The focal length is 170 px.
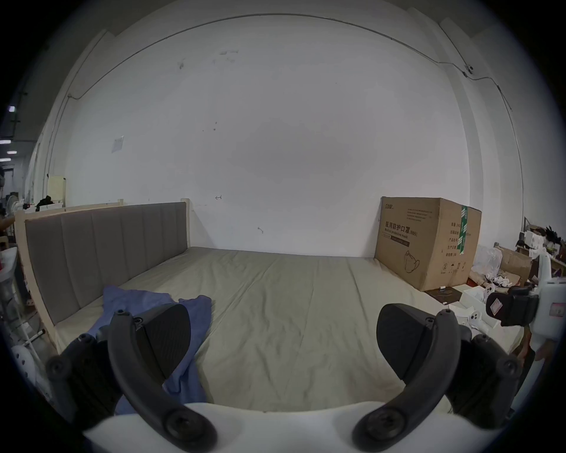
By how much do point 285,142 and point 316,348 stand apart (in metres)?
1.215

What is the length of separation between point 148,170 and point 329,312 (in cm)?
172.8

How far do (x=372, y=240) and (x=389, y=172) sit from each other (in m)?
0.577

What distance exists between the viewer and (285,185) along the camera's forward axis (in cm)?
117.8

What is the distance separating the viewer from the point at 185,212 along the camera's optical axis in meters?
1.138

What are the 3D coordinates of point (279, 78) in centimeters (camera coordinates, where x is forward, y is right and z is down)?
(102.3, -3.1, -121.8)

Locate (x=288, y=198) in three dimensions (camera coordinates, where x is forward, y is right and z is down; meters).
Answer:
(1.193, 0.037, -0.208)

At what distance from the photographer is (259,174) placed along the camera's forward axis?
3.828ft

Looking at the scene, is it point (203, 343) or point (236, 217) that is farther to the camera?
point (236, 217)

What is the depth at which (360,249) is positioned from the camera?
124.8cm

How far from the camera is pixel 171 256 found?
37.19 inches

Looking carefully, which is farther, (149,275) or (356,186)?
(356,186)

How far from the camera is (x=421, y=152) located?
1082mm

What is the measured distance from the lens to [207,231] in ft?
4.044

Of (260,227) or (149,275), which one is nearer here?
(149,275)

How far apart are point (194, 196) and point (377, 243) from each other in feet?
4.969

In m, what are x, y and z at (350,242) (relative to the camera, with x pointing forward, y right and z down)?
(1.239, 0.527, 0.120)

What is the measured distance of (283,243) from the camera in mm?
1240

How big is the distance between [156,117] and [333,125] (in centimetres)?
161.8

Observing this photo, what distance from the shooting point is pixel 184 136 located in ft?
3.644

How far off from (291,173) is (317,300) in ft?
2.857

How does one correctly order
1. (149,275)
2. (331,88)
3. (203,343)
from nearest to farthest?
(203,343)
(149,275)
(331,88)

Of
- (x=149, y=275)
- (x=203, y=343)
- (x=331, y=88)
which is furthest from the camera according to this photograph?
(x=331, y=88)
